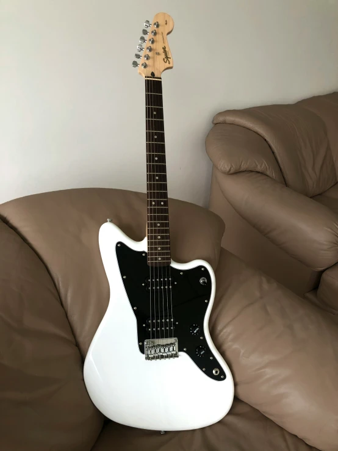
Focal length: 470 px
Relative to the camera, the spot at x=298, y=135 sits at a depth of 184.2 cm.
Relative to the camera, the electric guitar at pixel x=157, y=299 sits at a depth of 110.6 cm.
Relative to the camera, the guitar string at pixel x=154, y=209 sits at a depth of 115.6 cm.
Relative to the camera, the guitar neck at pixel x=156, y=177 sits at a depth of 116.7 cm.
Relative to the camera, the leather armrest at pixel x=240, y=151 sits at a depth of 161.0 cm.
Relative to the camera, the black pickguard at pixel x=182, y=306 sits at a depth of 111.6 cm.
